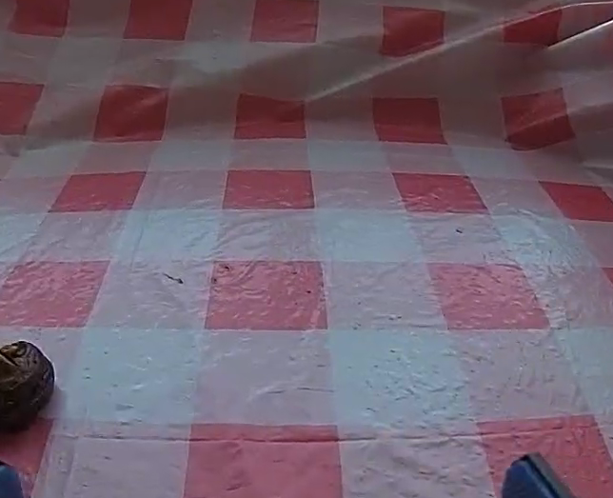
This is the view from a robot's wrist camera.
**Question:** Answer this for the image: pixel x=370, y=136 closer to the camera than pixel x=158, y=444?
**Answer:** no

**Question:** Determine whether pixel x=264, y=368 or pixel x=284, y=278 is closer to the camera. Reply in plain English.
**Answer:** From the camera's viewpoint, the closer of pixel x=264, y=368 and pixel x=284, y=278 is pixel x=264, y=368.

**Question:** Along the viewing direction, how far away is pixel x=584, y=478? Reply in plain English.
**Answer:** Relative to the camera, pixel x=584, y=478 sits at a depth of 200 mm.

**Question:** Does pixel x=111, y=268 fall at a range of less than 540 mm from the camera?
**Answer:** yes

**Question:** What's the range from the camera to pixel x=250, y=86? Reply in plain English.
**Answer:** The distance between the lens and pixel x=250, y=86 is 476 mm.

